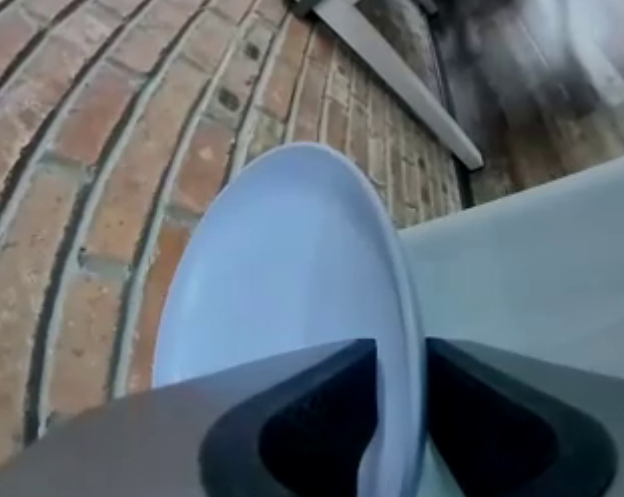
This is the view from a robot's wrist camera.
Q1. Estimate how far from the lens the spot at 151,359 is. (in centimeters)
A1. 26.3 centimeters

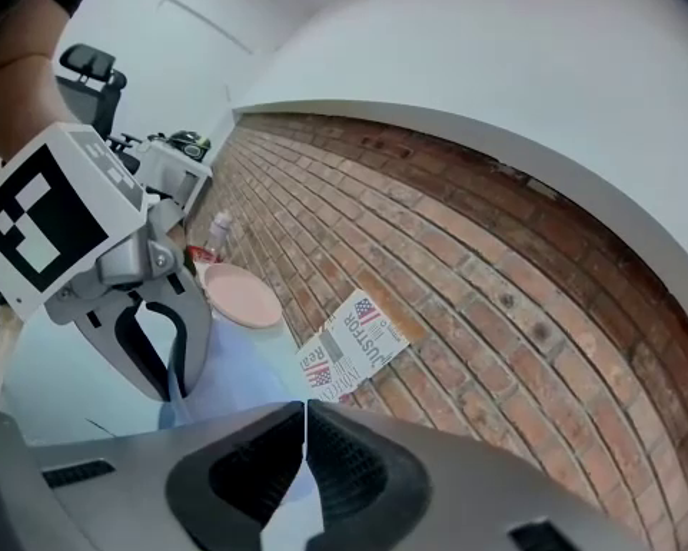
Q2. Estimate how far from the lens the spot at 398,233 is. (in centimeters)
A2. 56.8 centimeters

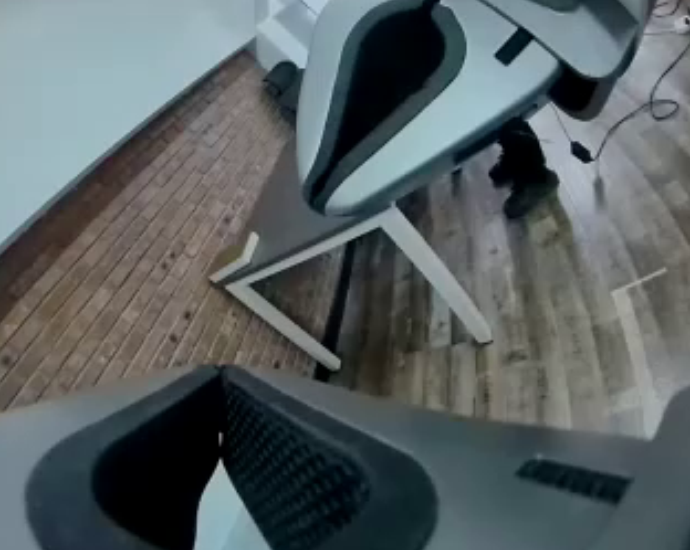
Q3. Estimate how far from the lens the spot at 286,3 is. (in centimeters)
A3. 240.6 centimeters

